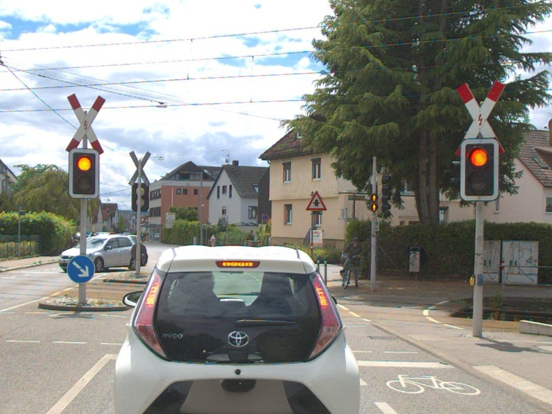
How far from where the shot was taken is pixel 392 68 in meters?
29.1

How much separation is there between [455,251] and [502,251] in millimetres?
1665

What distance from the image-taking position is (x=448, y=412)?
24.1ft

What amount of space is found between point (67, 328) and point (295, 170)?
4300 centimetres

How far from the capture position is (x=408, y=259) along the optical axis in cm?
2859

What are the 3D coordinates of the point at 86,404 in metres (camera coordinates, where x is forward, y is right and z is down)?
(7.31, -1.76, 1.75)

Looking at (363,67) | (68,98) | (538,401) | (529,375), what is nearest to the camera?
(538,401)

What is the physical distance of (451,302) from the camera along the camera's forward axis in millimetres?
22746

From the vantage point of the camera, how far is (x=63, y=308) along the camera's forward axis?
1638cm

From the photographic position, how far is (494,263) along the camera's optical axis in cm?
2702

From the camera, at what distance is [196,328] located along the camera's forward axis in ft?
16.5

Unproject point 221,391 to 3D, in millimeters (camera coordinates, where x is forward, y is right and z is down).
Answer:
(5120, -351, 1134)

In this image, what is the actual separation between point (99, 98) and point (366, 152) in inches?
557

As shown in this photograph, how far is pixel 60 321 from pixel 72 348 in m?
3.45

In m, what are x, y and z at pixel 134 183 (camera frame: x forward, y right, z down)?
(29.66, -5.25, -0.83)

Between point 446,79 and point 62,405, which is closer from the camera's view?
point 62,405

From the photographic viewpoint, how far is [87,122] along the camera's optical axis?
1720cm

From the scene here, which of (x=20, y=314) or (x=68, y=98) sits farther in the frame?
(x=68, y=98)

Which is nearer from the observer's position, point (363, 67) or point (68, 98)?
point (68, 98)

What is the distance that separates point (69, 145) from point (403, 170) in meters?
14.2

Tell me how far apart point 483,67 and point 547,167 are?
33.5 meters

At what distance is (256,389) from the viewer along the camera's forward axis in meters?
5.04

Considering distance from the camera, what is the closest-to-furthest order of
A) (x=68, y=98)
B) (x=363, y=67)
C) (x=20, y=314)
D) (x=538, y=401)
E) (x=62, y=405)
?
(x=62, y=405) < (x=538, y=401) < (x=20, y=314) < (x=68, y=98) < (x=363, y=67)
